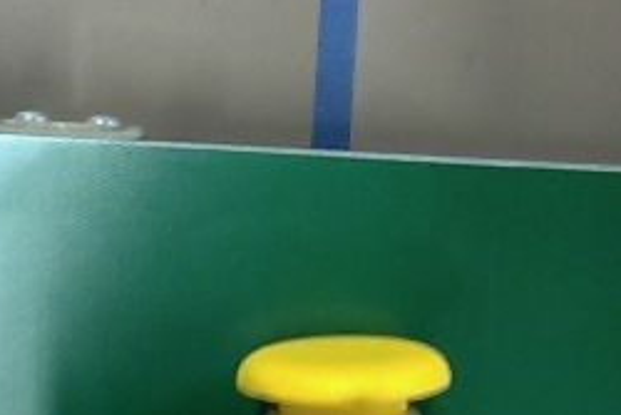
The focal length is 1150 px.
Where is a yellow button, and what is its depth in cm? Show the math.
Location: (324, 378)
Edges: (237, 381), (450, 381)
Apparent size = 450 - 237 = 213 px
Actual size ≈ 4.2 cm
Depth = focal length · actual size / apparent size = 1150 · 4.2 / 213 = 22.7 cm
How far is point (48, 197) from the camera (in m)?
0.230
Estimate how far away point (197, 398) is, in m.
0.234
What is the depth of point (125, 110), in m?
0.294
